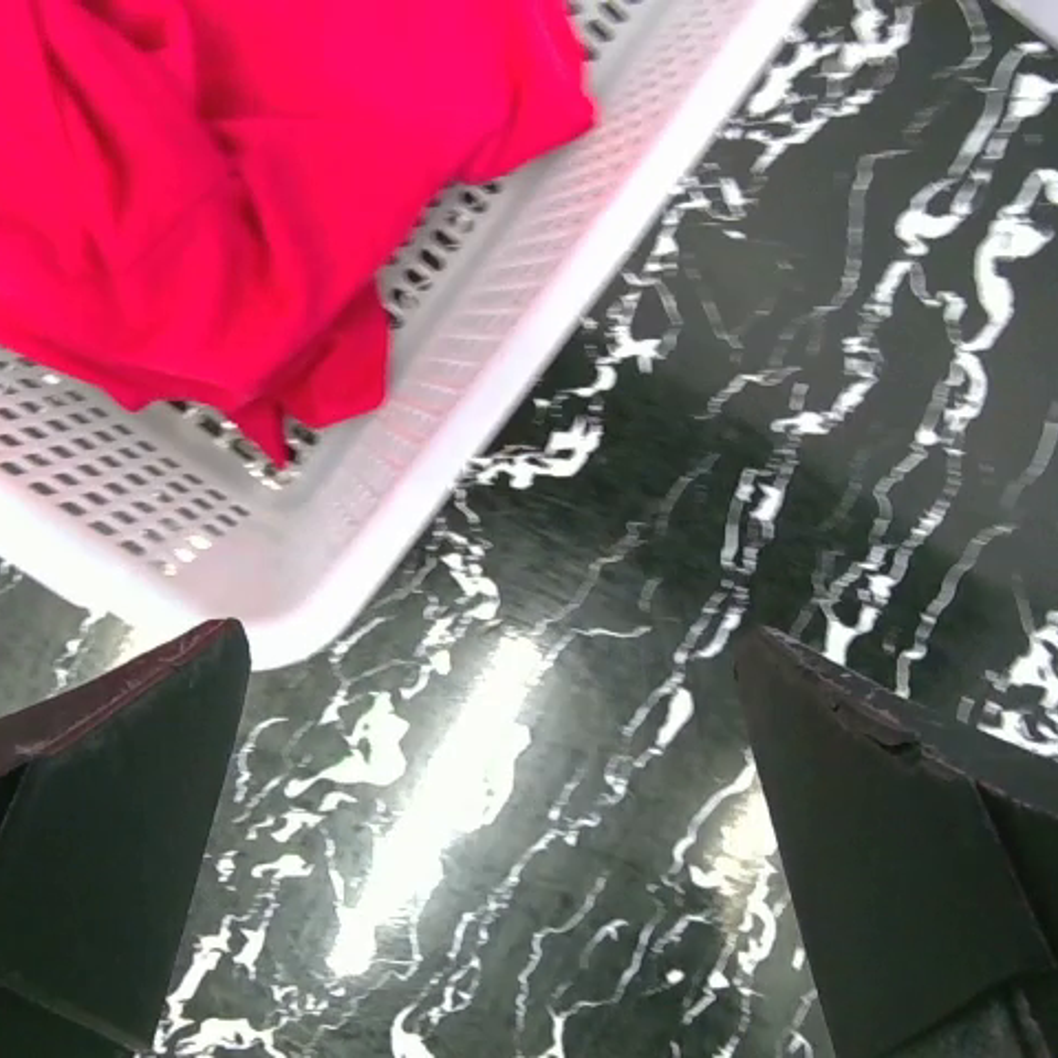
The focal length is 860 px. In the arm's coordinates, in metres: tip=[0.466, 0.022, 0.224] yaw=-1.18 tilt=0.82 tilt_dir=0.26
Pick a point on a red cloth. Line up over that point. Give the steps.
Red cloth: pixel (159, 197)
Spot straight below the gripper: (424, 553)
Error right in the image ≈ -0.084 m
Error up in the image ≈ 0.111 m
Image right, in the arm's axes = (cos(yaw), sin(yaw)) = (cos(-1.18), sin(-1.18)) = (0.381, -0.925)
Image up, in the arm's axes = (-sin(yaw), cos(yaw)) = (0.925, 0.381)
Move = error right × image right + error up × image up = -0.084 × (0.381, -0.925) + 0.111 × (0.925, 0.381) = (0.071, 0.120) m
Target = tip + move = (0.466, 0.022) + (0.071, 0.120) = (0.537, 0.142) m
Length of the move = √(0.071² + 0.120²) = 0.139 m
Lined up before moving (within 0.02 m)? 0.139 ≥ 0.02, so no
